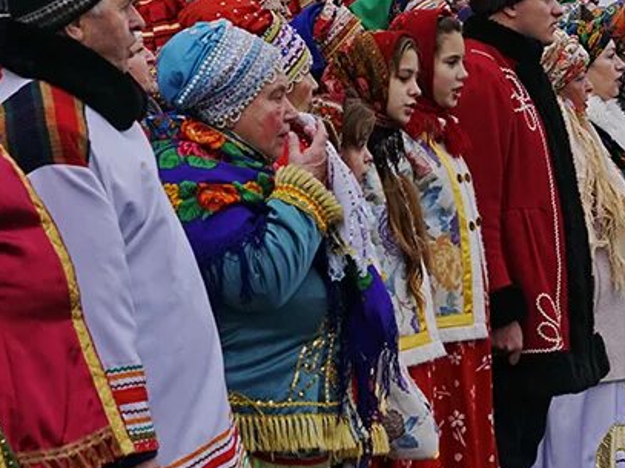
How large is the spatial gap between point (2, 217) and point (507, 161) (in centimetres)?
309

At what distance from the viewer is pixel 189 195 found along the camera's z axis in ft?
18.4

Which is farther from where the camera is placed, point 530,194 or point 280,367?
point 530,194

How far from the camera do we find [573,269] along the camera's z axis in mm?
7483

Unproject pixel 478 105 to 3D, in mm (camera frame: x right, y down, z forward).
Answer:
(513, -399, 7350)

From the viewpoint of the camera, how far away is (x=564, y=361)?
7.40 metres

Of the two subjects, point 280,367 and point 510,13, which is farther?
point 510,13

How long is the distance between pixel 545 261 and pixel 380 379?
152 cm

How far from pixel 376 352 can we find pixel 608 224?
2316 mm

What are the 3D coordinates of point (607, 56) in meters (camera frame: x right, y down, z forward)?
(1.04, -0.63, 8.37)

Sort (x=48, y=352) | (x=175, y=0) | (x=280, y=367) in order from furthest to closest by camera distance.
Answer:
(x=175, y=0) > (x=280, y=367) > (x=48, y=352)

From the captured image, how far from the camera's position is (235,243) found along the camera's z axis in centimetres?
553

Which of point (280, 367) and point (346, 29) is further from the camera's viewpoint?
point (346, 29)

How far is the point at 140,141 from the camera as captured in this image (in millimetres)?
5187

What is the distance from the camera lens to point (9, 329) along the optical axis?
181 inches

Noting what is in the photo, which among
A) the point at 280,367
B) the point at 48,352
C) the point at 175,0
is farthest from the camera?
the point at 175,0

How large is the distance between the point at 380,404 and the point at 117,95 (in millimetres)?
1338

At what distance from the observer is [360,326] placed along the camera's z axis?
5878 millimetres

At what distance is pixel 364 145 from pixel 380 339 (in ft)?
2.50

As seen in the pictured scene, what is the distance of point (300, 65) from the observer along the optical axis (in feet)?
19.8

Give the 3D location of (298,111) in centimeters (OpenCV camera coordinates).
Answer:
(-4, -31, 608)

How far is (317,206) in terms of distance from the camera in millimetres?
5628

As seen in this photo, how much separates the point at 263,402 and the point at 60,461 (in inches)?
46.5
